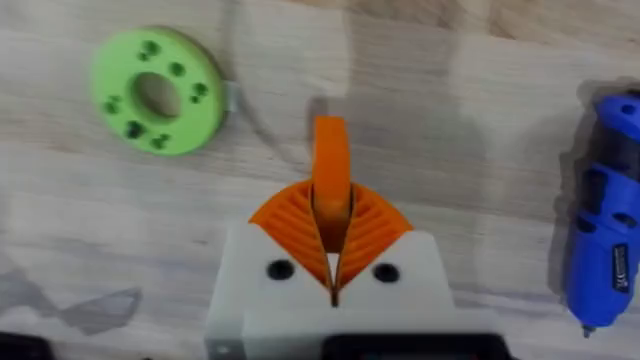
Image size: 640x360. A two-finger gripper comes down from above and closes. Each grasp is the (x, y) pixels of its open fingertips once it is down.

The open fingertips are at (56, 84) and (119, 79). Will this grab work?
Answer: No

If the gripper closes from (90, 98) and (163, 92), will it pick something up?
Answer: Yes

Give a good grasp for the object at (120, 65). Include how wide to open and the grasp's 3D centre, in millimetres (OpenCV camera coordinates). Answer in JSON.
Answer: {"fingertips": [[153, 94], [257, 96]], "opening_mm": 78, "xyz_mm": [-87, -58, 268]}

